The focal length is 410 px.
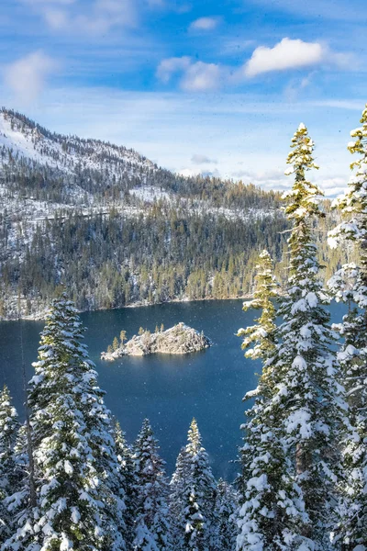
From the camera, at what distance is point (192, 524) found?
27938 millimetres

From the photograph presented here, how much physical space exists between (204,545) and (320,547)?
52.4 feet

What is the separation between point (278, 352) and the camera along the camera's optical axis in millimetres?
16266

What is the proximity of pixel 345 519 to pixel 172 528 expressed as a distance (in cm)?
2250

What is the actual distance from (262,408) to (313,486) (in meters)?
4.39

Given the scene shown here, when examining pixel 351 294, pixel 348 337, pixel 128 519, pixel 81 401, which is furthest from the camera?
pixel 128 519

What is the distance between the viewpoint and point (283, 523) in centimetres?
1314

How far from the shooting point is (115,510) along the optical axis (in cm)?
2006

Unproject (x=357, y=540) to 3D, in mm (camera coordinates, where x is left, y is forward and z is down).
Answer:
(-5434, 12961, 8272)

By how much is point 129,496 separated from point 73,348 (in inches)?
626

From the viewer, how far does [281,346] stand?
53.4 ft

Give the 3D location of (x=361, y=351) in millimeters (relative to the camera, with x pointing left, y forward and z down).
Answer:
(-5876, 13656, 2492)

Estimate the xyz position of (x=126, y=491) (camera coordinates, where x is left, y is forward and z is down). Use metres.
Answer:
(3.98, 28.81, 15.01)

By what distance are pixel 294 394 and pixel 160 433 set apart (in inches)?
2261

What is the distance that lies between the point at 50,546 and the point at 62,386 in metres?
6.12

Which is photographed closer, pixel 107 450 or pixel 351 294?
pixel 351 294

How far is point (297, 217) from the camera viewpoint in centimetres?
1662

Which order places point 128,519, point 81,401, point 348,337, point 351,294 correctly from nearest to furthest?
point 351,294, point 348,337, point 81,401, point 128,519

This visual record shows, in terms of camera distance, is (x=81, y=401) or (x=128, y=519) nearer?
(x=81, y=401)

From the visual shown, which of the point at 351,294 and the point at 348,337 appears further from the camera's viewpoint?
the point at 348,337

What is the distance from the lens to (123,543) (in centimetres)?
2134

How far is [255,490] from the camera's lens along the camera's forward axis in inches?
518

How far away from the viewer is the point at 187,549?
92.3ft
